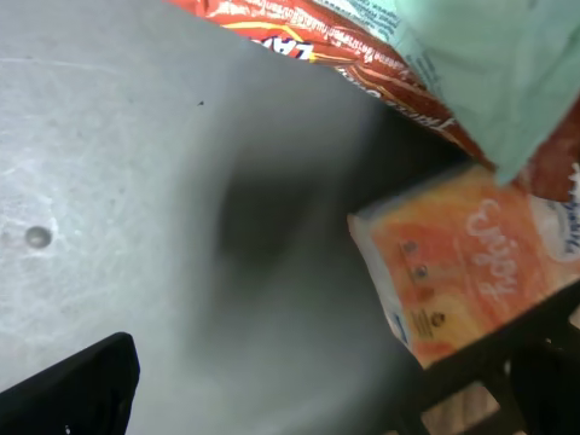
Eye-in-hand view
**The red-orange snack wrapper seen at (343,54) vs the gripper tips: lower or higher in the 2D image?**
In the 2D image, the red-orange snack wrapper seen at (343,54) appears higher than the gripper tips.

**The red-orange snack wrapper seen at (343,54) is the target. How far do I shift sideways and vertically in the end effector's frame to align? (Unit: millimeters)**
It's 7mm right and 65mm up in the gripper's frame.

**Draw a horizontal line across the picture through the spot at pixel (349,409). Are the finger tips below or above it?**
In the picture, the finger tips are above the spot at pixel (349,409).

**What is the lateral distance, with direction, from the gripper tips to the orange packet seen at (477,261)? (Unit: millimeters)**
About 50mm right.

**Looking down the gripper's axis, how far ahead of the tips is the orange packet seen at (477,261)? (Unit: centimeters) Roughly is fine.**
Looks like 3cm.

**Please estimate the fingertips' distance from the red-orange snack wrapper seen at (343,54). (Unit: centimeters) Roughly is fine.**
Distance is 8cm.

